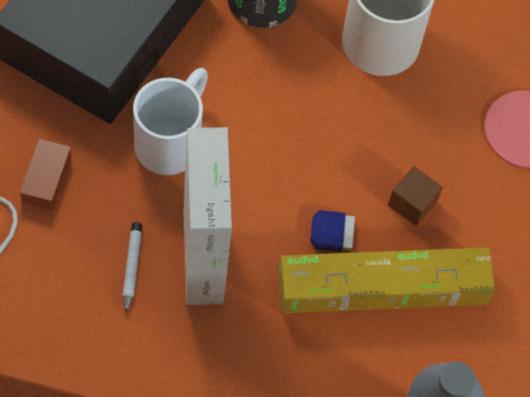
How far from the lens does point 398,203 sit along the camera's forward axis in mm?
1659

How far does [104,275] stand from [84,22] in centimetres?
25.2

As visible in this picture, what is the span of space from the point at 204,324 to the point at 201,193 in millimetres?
192

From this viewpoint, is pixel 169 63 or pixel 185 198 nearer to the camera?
pixel 185 198

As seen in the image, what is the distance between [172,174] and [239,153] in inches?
2.84

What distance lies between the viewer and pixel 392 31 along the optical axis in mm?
1659

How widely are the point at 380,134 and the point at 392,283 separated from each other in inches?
7.23

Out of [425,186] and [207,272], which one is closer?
[207,272]

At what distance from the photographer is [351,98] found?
68.04 inches

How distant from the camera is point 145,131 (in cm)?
160.8

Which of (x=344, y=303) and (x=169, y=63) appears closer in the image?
(x=344, y=303)

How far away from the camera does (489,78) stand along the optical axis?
174.9cm

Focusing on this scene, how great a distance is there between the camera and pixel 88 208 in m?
1.66

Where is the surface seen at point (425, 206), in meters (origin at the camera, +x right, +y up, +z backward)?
(0.157, -0.008, -1.642)

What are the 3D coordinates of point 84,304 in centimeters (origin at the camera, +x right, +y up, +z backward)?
(-17.5, -10.3, -161.5)

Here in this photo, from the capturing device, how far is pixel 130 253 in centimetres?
162.9

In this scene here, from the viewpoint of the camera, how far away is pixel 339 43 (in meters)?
1.75
